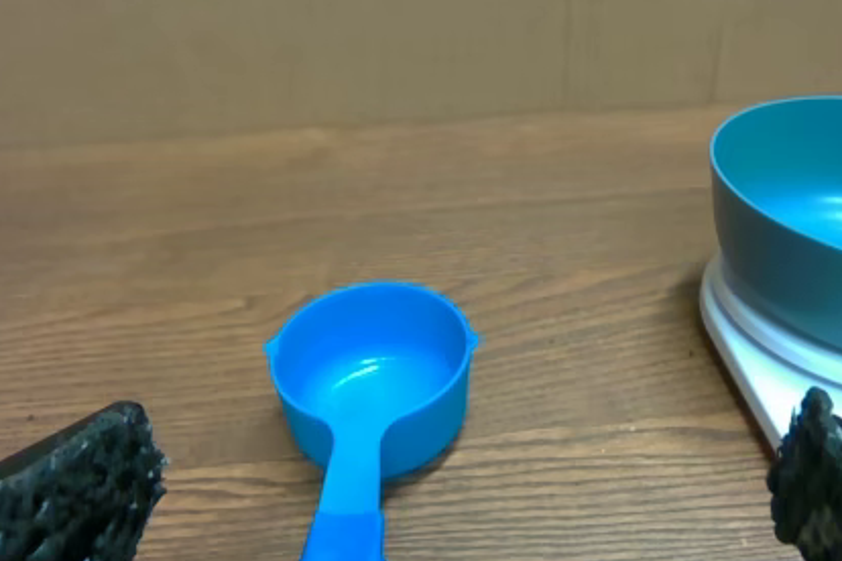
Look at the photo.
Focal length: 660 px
The off-center distance of the blue scoop at pixel (371, 348) from the gripper centerline is 2.1 in to the left.
